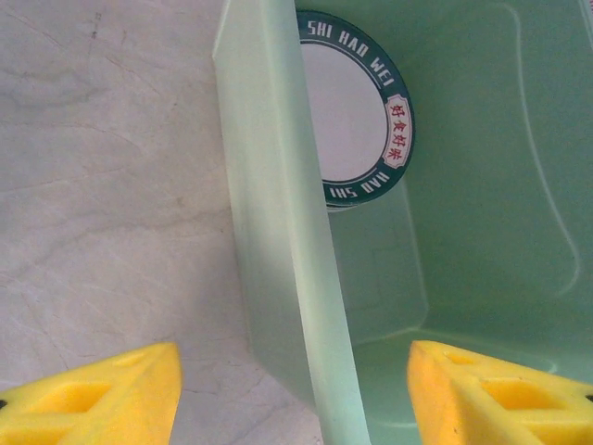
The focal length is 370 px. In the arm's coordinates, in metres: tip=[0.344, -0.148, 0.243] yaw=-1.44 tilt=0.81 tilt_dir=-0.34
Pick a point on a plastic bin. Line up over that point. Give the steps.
Plastic bin: at (473, 257)
Spot straight below the gripper: (173, 331)
Error right in the image ≈ 0.257 m
Error up in the image ≈ 0.063 m
Image right, in the arm's axes = (cos(yaw), sin(yaw)) = (cos(-1.44), sin(-1.44)) = (0.130, -0.991)
Image up, in the arm's axes = (-sin(yaw), cos(yaw)) = (0.991, 0.130)
Move = error right × image right + error up × image up = 0.257 × (0.130, -0.991) + 0.063 × (0.991, 0.130) = (0.096, -0.246) m
Goal = tip + move = (0.344, -0.148) + (0.096, -0.246) = (0.440, -0.394) m
Distance to move = √(0.096² + (-0.246)²) = 0.264 m
Lined up before the move (within 0.02 m)? 0.264 ≥ 0.02, so no
